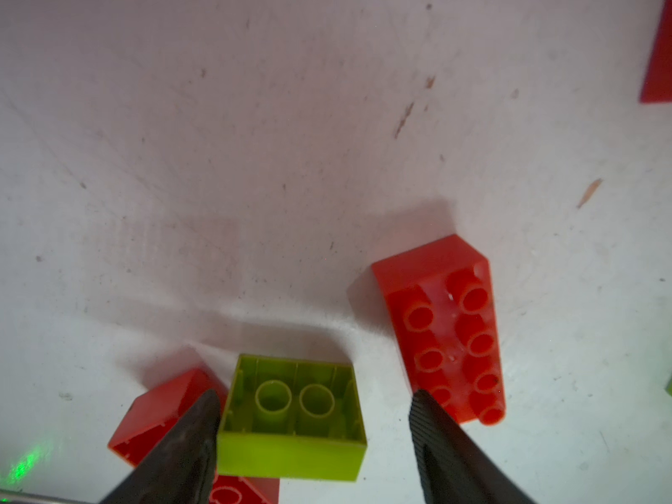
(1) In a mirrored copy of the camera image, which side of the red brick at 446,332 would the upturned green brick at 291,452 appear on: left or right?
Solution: right
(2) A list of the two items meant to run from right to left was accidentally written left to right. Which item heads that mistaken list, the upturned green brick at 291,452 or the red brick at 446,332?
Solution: the upturned green brick
